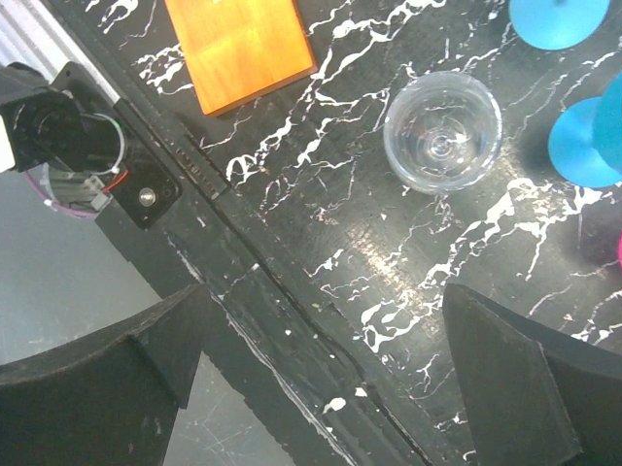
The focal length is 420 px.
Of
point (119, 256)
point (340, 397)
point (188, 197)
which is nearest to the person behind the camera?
point (340, 397)

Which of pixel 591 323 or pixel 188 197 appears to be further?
pixel 188 197

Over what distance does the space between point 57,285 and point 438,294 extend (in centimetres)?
45.4

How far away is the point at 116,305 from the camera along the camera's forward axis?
50.6 centimetres

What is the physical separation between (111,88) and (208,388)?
352 millimetres

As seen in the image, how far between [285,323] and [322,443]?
0.14 m

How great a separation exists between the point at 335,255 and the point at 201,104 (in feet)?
0.65

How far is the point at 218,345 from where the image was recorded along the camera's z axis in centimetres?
46.9

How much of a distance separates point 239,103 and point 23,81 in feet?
0.58

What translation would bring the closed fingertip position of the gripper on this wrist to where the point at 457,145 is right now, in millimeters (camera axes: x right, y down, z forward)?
(127, -95, 208)

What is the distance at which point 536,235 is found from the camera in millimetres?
362

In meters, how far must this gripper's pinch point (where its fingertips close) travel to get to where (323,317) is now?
0.29

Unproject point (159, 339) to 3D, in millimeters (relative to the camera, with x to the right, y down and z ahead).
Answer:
(-38, 27, 107)

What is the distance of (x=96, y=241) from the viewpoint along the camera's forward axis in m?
0.50

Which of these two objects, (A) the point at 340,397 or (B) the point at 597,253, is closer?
(B) the point at 597,253

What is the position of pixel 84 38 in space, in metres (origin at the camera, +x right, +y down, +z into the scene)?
(-0.252, -0.217, 0.479)

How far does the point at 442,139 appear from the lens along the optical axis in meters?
0.36

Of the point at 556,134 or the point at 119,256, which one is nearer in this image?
the point at 556,134

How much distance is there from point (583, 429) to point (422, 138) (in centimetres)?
32.2

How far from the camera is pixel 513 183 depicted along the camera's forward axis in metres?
0.36

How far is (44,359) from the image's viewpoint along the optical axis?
3.25 inches

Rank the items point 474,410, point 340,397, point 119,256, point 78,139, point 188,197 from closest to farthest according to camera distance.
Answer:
point 474,410 < point 78,139 < point 340,397 < point 188,197 < point 119,256

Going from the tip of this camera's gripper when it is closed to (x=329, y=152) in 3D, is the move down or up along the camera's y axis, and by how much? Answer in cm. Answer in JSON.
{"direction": "up", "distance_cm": 9.7}

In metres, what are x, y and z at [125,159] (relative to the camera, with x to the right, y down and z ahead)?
(-0.201, -0.080, 0.467)

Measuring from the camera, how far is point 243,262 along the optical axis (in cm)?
45.5

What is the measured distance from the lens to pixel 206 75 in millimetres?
415

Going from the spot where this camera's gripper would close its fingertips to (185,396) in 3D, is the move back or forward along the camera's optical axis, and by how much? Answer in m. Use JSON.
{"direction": "back", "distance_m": 0.023}
